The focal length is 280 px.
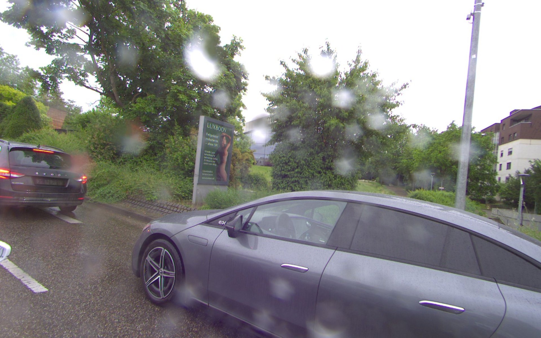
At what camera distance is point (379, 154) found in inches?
291

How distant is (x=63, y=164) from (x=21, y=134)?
20.6 metres

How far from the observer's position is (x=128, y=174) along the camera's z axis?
9.32m

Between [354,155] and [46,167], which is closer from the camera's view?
[46,167]

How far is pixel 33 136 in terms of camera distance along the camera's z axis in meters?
18.0

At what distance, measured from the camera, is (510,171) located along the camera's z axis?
53605 millimetres

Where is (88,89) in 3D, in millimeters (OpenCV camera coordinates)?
(-8734, -3992, 13290)

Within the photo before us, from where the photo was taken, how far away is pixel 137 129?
11.1m

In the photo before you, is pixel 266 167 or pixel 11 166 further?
pixel 266 167

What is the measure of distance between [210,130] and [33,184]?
14.2 feet

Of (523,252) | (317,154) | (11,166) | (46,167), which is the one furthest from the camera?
(317,154)

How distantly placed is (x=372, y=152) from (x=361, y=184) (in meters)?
0.97

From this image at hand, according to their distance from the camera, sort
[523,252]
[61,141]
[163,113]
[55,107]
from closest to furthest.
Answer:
[523,252] < [163,113] < [61,141] < [55,107]

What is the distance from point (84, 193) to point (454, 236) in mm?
6823

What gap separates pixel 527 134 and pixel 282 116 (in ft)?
208

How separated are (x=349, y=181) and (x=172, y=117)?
728 centimetres

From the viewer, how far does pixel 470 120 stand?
5241 millimetres

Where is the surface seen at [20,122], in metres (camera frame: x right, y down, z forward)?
(-18.61, -3.87, 20.64)

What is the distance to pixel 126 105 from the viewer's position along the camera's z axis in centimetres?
1310

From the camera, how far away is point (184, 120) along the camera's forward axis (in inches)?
448

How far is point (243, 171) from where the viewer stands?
1088 centimetres

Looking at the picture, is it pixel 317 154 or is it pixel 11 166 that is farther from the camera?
pixel 317 154

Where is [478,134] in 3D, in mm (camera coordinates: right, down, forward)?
(28390, -5578, 38219)
